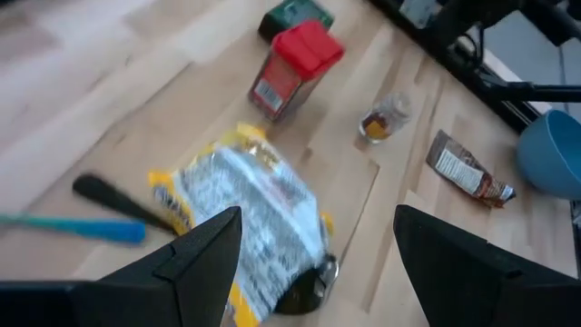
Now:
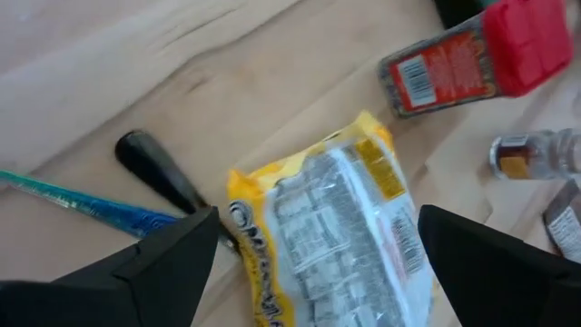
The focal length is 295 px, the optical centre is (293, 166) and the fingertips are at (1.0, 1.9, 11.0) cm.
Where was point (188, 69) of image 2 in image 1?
[113, 131]
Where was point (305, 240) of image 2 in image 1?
[212, 201]
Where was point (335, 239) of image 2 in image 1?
[231, 195]
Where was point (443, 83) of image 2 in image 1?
[280, 88]
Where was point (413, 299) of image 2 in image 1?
[301, 219]
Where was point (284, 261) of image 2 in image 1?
[198, 215]
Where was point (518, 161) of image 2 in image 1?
[375, 125]
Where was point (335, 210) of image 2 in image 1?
[229, 180]
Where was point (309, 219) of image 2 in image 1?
[213, 190]
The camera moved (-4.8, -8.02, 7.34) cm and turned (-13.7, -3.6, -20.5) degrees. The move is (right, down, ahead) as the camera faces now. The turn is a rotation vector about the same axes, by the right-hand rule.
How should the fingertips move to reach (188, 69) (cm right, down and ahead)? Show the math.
Same point in image 1: (113, 131)
Lens distortion: small
Corrected for the turn = (113, 131) rotated by (13.7, 3.6, 20.5) degrees = (161, -3)
Disparity in y = -3 - 69 = -72 px
Pixels from centre = -3 - 166 = -169 px
Depth = (focal length × move down - pixels from centre × move ahead) / disparity = (295 × (-8.02) - (-169) × 7.34) / (-72) = (-2365.9 - (-1240.46)) / (-72) = -1125.44 / (-72) = 15.6 cm
Right of the camera = (x - centre x) × depth / focal length = (188 - 293) × 15.6 / 295 = -5.6 cm
Down from the camera = (y - centre y) × depth / focal length = (69 - 166) × 15.6 / 295 = -5.1 cm
Offset = (right, down, depth) - fingertips = (-5.6, -5.1, 15.6) - (1.0, 1.9, 11.0) = (-6.6, -7.0, 4.6) cm
If I closed now, would that point be between the fingertips? no
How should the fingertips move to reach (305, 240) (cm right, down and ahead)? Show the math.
Same point in image 1: (212, 201)
Lens distortion: small
Corrected for the turn = (212, 201) rotated by (13.7, 3.6, 20.5) degrees = (236, 104)
Disparity in y = 104 - 240 = -136 px
Pixels from centre = 104 - 166 = -62 px
Depth = (focal length × move down - pixels from centre × move ahead) / disparity = (295 × (-8.02) - (-62) × 7.34) / (-136) = (-2365.9 - (-455.08)) / (-136) = -1910.82 / (-136) = 14.1 cm
Right of the camera = (x - centre x) × depth / focal length = (305 - 293) × 14.1 / 295 = 0.6 cm
Down from the camera = (y - centre y) × depth / focal length = (240 - 166) × 14.1 / 295 = 3.5 cm
Offset = (right, down, depth) - fingertips = (0.6, 3.5, 14.1) - (1.0, 1.9, 11.0) = (-0.4, 1.6, 3.1) cm
If I closed now, would that point be between the fingertips? no
